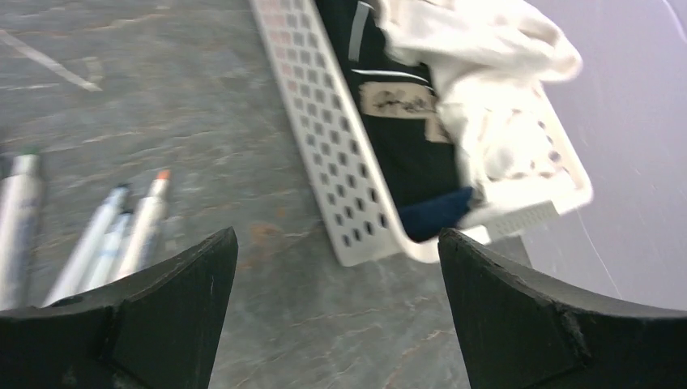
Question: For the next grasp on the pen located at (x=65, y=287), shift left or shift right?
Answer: left

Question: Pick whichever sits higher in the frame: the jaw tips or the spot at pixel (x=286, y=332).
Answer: the jaw tips

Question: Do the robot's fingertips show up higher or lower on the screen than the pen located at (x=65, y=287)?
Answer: higher

